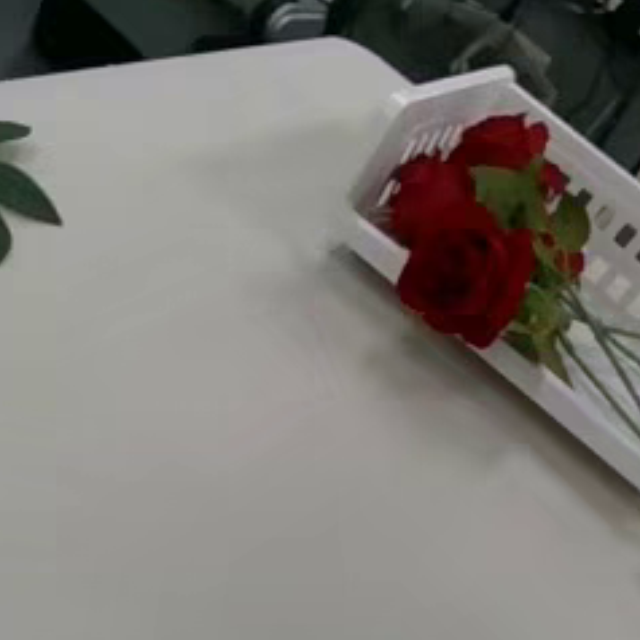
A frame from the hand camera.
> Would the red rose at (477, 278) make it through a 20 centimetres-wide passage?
Yes.
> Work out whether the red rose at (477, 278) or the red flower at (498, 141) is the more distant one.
The red flower.
